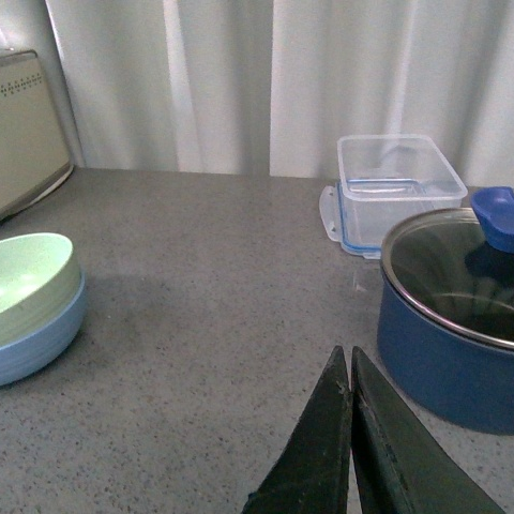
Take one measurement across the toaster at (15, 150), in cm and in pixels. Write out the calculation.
Physical size: about 20.4 cm
Opposite edges: (15, 50), (15, 212)
Size in pixels = 212 - 50 = 162 px
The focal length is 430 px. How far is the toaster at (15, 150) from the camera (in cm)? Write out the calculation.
Depth = focal length * physical size / size in pixels = 430 * 20.4 / 162 = 54.1 cm
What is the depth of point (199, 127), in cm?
62.2
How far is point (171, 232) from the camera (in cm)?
51.1
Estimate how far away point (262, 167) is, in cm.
66.8
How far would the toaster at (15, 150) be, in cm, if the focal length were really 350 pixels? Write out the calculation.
Depth = focal length * physical size / size in pixels = 350 * 20.4 / 162 = 44.1 cm
